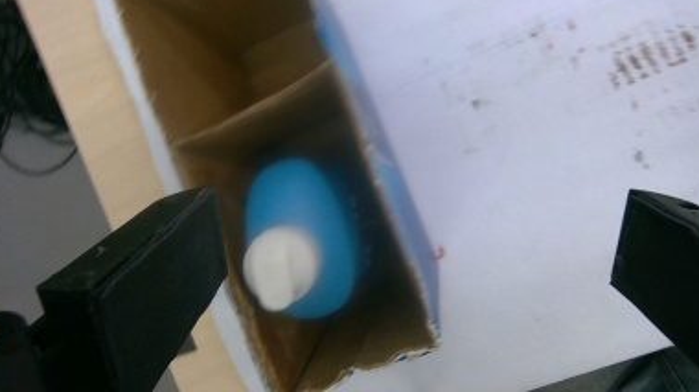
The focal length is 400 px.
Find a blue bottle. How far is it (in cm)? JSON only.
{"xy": [302, 267], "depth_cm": 17.0}
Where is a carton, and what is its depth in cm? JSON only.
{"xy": [262, 116], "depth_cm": 21.5}
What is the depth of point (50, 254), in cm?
112.5
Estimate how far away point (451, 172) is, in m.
0.356
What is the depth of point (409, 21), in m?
0.354
